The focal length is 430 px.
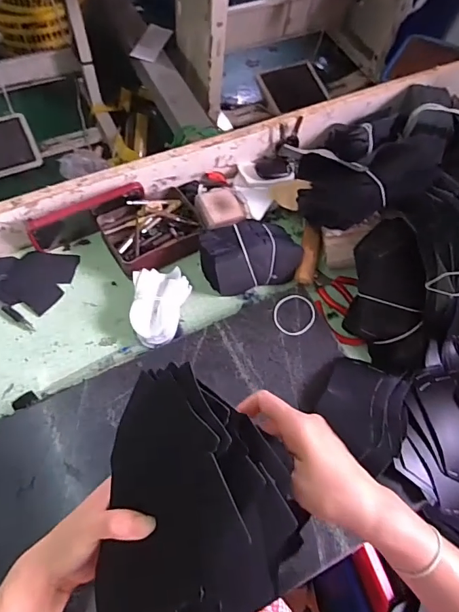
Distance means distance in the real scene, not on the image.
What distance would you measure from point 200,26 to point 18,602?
1704 mm

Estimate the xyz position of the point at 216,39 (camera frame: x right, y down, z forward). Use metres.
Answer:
(-0.043, -0.911, 1.478)

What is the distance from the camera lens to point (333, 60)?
222.2 centimetres

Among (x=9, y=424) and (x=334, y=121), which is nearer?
(x=9, y=424)

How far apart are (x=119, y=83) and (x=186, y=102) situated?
50.1 centimetres

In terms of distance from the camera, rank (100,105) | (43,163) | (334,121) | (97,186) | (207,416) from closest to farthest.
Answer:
(207,416) < (97,186) < (334,121) < (43,163) < (100,105)

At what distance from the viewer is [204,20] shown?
58.34 inches

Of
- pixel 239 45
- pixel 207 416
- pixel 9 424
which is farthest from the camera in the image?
pixel 239 45

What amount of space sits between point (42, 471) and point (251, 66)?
2251 mm

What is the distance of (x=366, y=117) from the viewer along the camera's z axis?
724 mm

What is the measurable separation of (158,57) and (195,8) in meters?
0.240

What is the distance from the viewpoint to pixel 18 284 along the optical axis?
589 millimetres

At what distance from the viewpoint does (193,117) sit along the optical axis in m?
1.532

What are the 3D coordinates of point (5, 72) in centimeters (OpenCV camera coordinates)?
(-85.0, -88.8, 164.3)

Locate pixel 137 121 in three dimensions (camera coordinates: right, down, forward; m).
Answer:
(-0.373, -0.750, 1.753)

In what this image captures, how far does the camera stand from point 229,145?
0.631 metres

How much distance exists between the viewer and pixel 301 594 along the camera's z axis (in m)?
1.112

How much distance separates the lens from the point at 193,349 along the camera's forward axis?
544 millimetres

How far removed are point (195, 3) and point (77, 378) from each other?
4.927 ft

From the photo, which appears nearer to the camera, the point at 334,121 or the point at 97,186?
the point at 97,186

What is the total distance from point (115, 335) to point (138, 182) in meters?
0.216

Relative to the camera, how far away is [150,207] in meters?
0.606

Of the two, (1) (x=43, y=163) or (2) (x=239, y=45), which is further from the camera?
(2) (x=239, y=45)
